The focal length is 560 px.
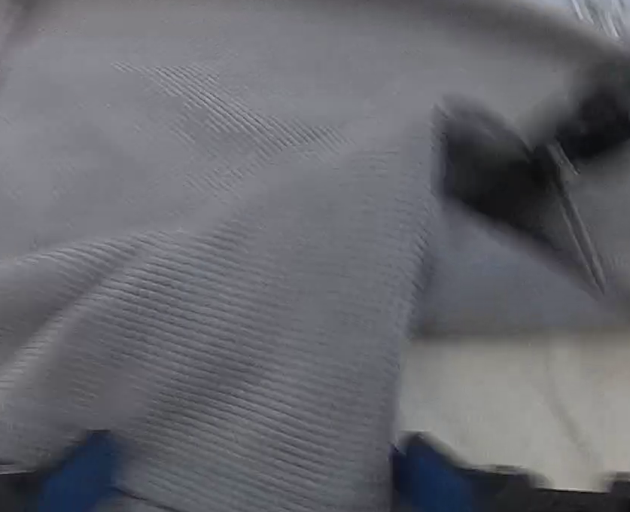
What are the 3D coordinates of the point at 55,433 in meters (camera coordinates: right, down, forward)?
(-0.061, 0.041, 0.119)

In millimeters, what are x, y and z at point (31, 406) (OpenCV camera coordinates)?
(-67, 35, 119)

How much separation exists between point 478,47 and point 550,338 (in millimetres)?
128

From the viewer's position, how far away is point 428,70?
21.5cm

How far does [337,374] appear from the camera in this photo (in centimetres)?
13.1

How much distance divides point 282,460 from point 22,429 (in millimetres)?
63

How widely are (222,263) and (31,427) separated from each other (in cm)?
6.1

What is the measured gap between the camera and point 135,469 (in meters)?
0.12

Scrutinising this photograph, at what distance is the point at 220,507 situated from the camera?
0.12 meters

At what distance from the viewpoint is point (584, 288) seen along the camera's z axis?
0.17 metres

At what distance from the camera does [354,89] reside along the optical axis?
0.20 meters

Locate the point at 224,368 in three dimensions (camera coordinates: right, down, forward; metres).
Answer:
(-0.021, 0.026, 0.129)

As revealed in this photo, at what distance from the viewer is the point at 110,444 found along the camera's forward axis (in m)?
0.12

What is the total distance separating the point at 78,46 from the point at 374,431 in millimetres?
184

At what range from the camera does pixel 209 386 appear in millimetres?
128

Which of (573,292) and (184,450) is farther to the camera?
(573,292)

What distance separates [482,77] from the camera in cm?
22.0

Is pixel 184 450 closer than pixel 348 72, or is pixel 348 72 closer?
pixel 184 450

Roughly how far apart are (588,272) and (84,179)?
0.555 feet

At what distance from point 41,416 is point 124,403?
0.02 metres
